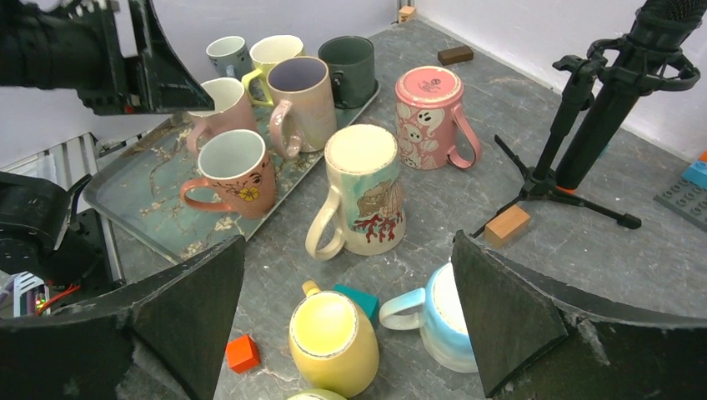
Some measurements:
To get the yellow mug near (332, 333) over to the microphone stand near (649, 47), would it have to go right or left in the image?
Right.

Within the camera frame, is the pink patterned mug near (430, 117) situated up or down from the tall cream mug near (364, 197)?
Up.

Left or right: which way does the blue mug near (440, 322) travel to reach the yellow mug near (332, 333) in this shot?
Left.

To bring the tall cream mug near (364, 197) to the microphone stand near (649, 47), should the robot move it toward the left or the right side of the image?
Right.

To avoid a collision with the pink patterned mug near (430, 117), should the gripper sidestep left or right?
Left.

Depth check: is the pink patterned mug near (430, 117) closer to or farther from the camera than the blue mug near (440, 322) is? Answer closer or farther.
Farther.

